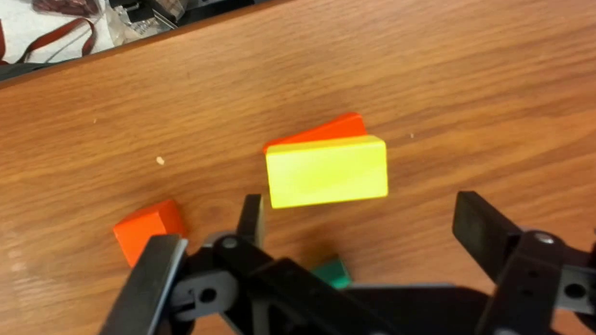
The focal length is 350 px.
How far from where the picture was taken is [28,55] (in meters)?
0.908

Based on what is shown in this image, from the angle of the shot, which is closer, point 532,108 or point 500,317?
point 500,317

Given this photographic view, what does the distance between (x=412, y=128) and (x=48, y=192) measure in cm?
24.3

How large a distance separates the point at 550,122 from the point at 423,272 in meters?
0.130

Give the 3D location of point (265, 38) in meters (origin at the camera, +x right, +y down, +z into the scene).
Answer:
(-0.020, -0.079, 0.218)

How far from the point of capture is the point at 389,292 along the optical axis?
9.4 cm

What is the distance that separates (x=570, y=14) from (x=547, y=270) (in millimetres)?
199

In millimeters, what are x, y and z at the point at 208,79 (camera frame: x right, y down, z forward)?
(-56, -55, 223)

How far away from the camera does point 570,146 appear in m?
0.231

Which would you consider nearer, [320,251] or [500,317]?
[500,317]

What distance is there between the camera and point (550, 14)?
215 millimetres

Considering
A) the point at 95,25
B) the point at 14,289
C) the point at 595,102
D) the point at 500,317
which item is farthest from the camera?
the point at 95,25

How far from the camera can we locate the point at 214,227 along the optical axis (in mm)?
243

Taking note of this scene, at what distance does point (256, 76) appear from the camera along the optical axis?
0.729 ft

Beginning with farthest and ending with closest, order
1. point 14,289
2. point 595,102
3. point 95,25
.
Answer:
point 95,25 → point 14,289 → point 595,102

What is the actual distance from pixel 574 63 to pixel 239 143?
21.7 centimetres

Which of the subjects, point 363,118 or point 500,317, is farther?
point 363,118

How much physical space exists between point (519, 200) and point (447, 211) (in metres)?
0.049

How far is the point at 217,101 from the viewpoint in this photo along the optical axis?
0.225 m

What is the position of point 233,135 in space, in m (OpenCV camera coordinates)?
(-0.042, -0.020, 0.229)

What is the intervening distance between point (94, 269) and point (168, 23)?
27.8cm

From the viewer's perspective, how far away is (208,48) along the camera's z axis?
21.9 cm

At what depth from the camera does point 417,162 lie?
0.233 m
